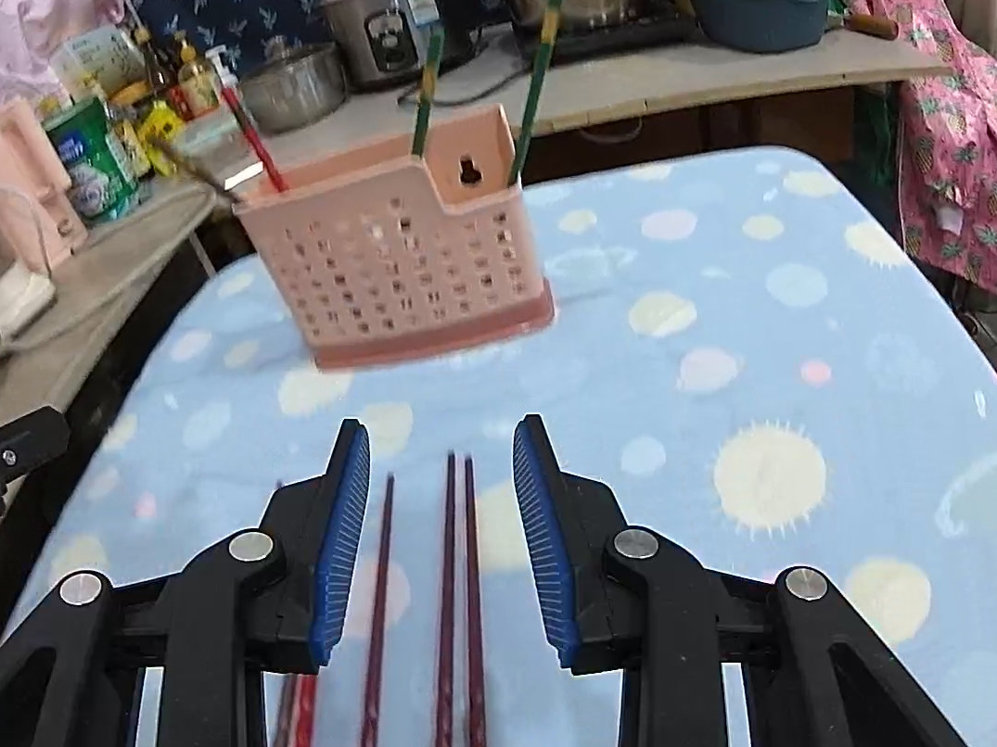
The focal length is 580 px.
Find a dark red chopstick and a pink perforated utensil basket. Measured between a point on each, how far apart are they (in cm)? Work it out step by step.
Dark red chopstick: at (475, 599), depth: about 25.0 cm
Pink perforated utensil basket: at (392, 256), depth: about 36.7 cm
Gap across the image: about 17.8 cm
Depth gap = 36.7 - 25.0 = 11.7 cm
Total distance = sqrt(gap across the image^2 + depth gap^2) = sqrt(17.8^2 + 11.7^2) = 21.3 cm
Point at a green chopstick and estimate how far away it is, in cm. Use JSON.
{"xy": [553, 21], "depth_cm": 28.1}
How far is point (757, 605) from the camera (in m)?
0.07
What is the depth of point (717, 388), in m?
0.30
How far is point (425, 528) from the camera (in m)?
0.29
